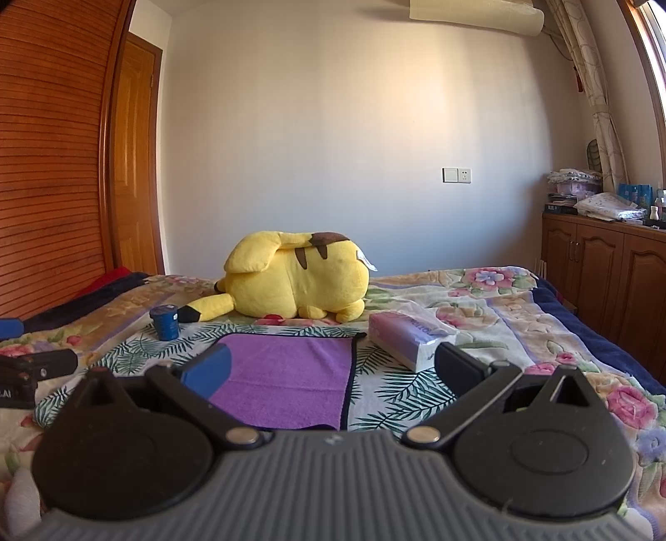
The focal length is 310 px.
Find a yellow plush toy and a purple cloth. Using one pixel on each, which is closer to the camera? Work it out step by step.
Yellow plush toy: at (308, 275), depth ≈ 75.1 cm
Purple cloth: at (285, 382), depth ≈ 44.3 cm
Comparison: 44.3 < 75.1
Closer to the camera: purple cloth
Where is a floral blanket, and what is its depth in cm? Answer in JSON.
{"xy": [495, 314], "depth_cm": 69.9}
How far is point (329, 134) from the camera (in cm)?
160.8
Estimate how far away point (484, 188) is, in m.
1.560
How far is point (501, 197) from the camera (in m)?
1.555
